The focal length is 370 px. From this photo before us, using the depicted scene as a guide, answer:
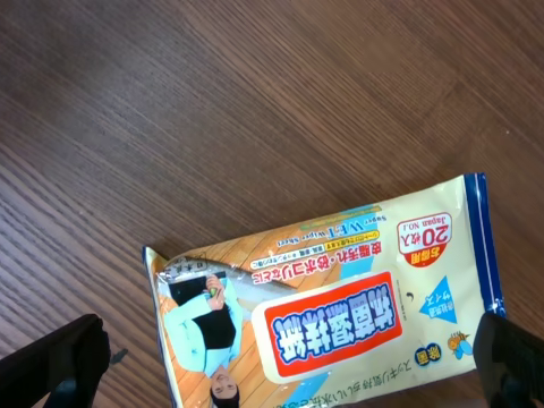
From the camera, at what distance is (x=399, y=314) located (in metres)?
0.229

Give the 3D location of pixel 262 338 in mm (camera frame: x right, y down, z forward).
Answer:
(-5, 77, 211)

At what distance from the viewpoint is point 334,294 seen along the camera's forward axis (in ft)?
0.706

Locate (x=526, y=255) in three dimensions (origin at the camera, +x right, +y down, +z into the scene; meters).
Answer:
(0.191, 0.039, 0.264)

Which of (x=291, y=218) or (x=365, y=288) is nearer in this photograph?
(x=365, y=288)

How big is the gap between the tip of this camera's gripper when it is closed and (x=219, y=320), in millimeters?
123

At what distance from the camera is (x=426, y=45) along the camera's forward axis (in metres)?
0.245

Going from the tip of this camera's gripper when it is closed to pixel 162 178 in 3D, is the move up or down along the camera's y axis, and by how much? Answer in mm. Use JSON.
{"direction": "up", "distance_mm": 50}

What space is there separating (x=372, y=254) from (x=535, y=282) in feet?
0.487

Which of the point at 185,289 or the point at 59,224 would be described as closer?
the point at 185,289

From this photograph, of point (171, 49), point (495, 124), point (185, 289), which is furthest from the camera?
point (495, 124)

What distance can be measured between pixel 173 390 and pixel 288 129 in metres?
0.173

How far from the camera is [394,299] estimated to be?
0.229 m

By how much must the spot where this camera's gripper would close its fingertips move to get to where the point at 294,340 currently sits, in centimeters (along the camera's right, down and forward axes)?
(0.9, 4.5, 11.6)

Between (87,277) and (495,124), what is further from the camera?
(495,124)

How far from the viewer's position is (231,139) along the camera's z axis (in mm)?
236

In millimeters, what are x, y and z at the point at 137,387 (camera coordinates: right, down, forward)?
(-86, 118, 241)

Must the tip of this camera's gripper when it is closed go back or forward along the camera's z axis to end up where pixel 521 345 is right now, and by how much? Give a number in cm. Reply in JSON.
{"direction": "back", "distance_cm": 2.1}

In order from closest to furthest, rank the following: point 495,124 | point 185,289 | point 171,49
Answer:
point 185,289 → point 171,49 → point 495,124

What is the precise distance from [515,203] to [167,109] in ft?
0.827

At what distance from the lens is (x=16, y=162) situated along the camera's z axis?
22.4cm

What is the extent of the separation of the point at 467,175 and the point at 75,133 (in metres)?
0.250

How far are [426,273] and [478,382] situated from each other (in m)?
0.109

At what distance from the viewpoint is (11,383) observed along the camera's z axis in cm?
6.7

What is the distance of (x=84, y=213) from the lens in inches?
9.04

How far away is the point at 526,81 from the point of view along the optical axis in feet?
0.834

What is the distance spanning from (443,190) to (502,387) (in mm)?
176
